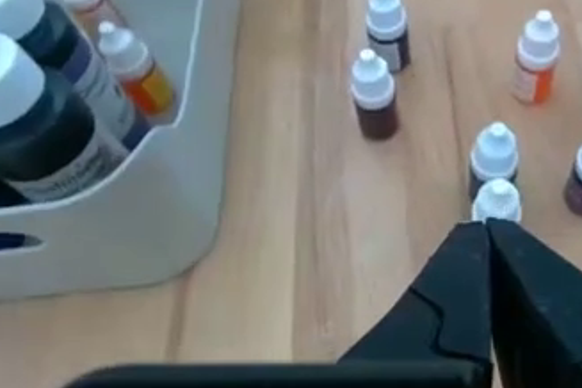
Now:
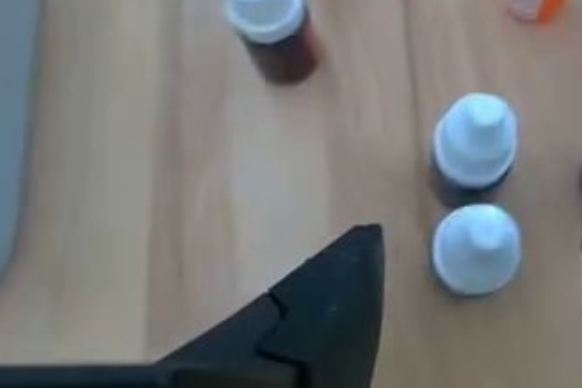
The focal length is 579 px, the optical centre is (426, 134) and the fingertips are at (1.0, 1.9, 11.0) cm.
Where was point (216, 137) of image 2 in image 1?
[336, 172]
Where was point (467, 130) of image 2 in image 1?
[489, 141]
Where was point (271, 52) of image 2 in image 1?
[372, 119]
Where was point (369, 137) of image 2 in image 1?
[431, 171]
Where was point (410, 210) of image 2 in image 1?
[458, 213]
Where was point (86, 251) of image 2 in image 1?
[258, 239]
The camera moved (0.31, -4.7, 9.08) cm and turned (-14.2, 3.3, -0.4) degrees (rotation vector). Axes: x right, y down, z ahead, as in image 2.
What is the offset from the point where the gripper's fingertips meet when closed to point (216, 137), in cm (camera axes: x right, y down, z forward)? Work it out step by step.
Same point in image 1: (336, 172)
Lens distortion: small
Corrected for the turn = (336, 172) rotated by (14.2, -3.3, 0.4) degrees = (300, 26)
Parallax in y = 26 − 137 = -111 px
Pixels from centre = 26 − 134 = -108 px
Depth = (focal length × move down − pixels from centre × move ahead) / parallax = (579 × (-4.7) − (-108) × 9.08) / (-111) = (-2721.3 − (-980.64)) / (-111) = -1740.66 / (-111) = 15.7 cm
Right of the camera = (x − centre x) × depth / focal length = (216 − 426) × 15.7 / 579 = -5.7 cm
Down from the camera = (y − centre y) × depth / focal length = (137 − 134) × 15.7 / 579 = 0.1 cm
From the fingertips = (right, down, depth) − fingertips = (-5.7, 0.1, 15.7) − (1.0, 1.9, 11.0) = (-6.7, -1.8, 4.7) cm
Would the fingertips close on that exact spot? no
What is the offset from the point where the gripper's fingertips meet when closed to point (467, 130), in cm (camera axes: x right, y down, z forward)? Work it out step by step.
Same point in image 1: (489, 141)
Lens distortion: small
Corrected for the turn = (489, 141) rotated by (14.2, -3.3, 0.4) degrees = (457, -4)
Parallax in y = -4 − 130 = -134 px
Pixels from centre = -4 − 134 = -138 px
Depth = (focal length × move down − pixels from centre × move ahead) / parallax = (579 × (-4.7) − (-138) × 9.08) / (-134) = (-2721.3 − (-1253.04)) / (-134) = -1468.26 / (-134) = 11.0 cm
Right of the camera = (x − centre x) × depth / focal length = (467 − 426) × 11.0 / 579 = 0.8 cm
Down from the camera = (y − centre y) × depth / focal length = (130 − 134) × 11.0 / 579 = -0.1 cm
From the fingertips = (right, down, depth) − fingertips = (0.8, -0.1, 11.0) − (1.0, 1.9, 11.0) = (-0.2, -2.0, 0.0) cm
Would the fingertips close on that exact spot? no
